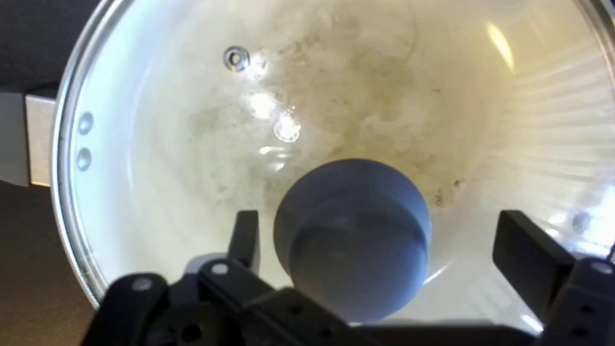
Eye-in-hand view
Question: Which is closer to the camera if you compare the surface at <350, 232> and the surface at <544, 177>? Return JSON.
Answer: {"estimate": "surface at <350, 232>"}

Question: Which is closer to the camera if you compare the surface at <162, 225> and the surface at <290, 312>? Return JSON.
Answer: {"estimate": "surface at <290, 312>"}

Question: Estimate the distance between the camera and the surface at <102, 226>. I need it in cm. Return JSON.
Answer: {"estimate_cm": 22.0}

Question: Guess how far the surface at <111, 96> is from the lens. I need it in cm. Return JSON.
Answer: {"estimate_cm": 21.1}

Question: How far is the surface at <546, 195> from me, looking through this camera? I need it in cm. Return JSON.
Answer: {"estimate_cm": 24.0}

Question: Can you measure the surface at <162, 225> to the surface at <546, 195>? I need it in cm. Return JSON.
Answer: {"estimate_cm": 21.9}

